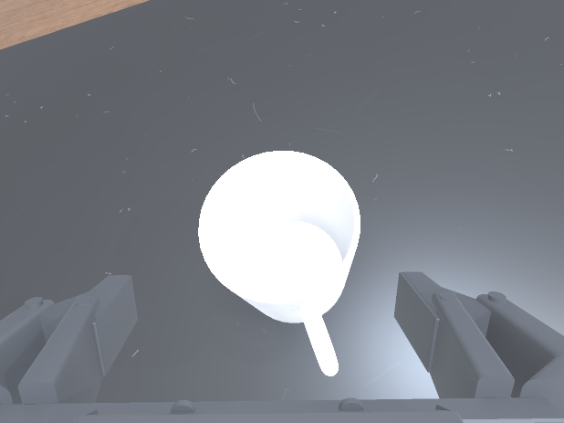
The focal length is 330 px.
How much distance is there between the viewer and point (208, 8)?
1.375 feet

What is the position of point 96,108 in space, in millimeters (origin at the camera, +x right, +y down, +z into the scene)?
(-217, -120, 374)

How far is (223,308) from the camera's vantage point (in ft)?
0.890

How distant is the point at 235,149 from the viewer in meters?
0.330

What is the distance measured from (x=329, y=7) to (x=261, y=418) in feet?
1.436

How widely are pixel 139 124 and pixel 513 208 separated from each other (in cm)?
36.4

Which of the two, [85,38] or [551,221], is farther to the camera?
[85,38]

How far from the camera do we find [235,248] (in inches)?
9.68

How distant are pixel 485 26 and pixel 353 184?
0.761ft

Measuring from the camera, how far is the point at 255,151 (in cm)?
32.6

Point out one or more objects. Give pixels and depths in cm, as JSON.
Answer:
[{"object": "mug", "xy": [283, 239], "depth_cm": 28.4}]

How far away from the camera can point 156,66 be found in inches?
15.32

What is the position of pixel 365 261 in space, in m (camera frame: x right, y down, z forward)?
(0.067, 0.040, 0.274)

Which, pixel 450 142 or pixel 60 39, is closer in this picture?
pixel 450 142

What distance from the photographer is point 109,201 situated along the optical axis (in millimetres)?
322

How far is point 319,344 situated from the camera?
0.167 metres

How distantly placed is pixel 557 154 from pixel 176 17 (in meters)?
0.440

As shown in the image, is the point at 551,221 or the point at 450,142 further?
the point at 450,142
